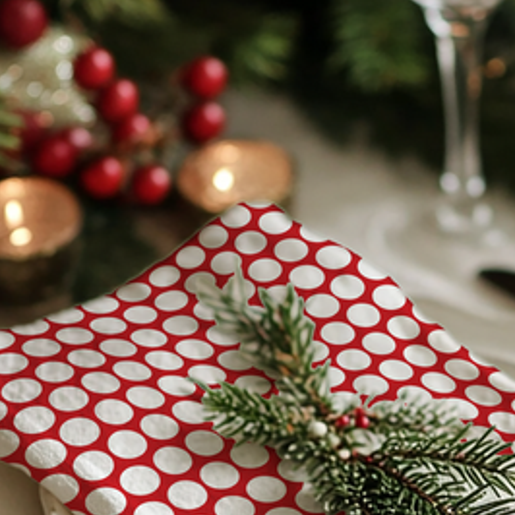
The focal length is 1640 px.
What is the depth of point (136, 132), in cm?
84.3
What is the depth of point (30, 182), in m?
0.811
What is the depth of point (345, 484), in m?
0.585
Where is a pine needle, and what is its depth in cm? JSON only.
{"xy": [370, 450], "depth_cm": 60.5}
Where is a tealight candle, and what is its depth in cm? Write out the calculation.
Pixel: (22, 237)
Endpoints: (8, 179), (37, 301)
Apparent size = sqrt((37 - 8)^2 + (301 - 179)^2) = 125 px
Actual size: about 6.0 cm
Distance from the camera = focal length * actual size / apparent size = 1640 * 6.0 / 125 = 78.7 cm
